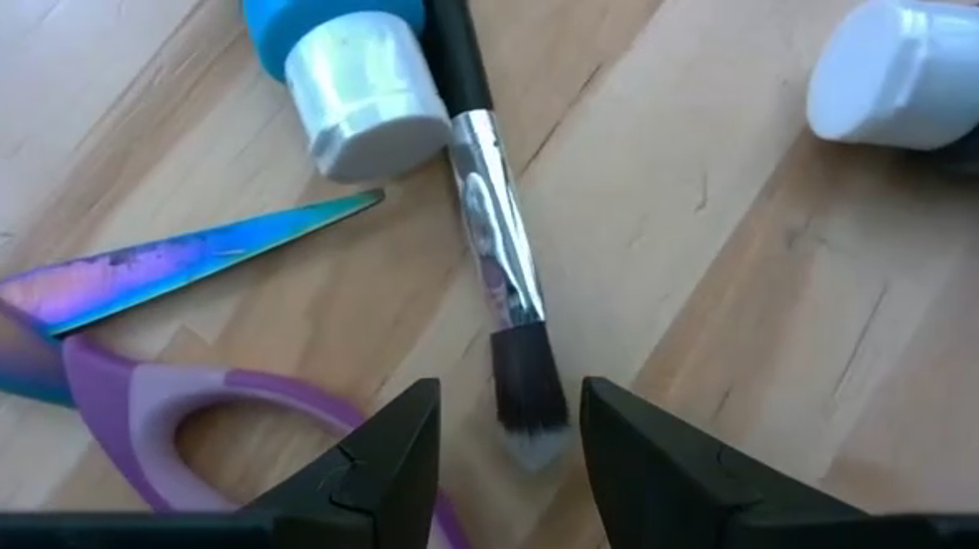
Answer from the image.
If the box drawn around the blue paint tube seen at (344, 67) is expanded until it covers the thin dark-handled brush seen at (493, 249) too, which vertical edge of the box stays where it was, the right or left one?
left

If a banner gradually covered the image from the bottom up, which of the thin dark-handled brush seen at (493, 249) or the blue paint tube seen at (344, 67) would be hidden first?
the thin dark-handled brush

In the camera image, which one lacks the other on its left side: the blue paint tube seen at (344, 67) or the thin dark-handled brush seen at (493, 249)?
the blue paint tube

